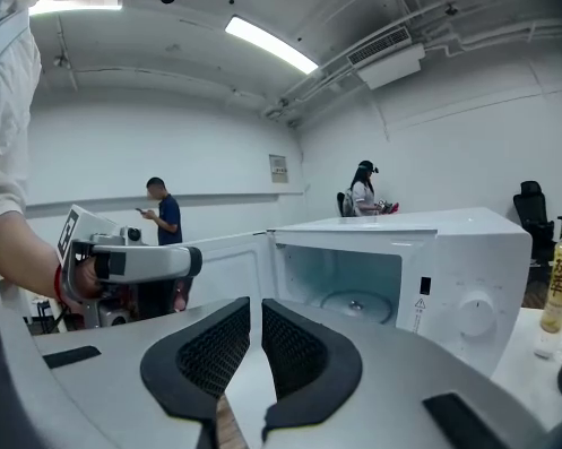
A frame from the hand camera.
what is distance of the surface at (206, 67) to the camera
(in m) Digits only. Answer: 1.70
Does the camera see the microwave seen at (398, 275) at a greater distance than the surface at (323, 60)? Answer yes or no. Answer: no
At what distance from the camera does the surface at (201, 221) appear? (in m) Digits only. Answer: 2.23
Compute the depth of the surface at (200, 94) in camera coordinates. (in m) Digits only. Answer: 2.09
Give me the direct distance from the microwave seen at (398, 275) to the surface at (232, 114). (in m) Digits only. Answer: 3.08
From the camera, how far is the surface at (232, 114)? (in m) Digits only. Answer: 2.48
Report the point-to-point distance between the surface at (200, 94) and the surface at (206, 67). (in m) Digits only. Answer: 0.48
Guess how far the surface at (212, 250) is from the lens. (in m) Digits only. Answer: 0.34
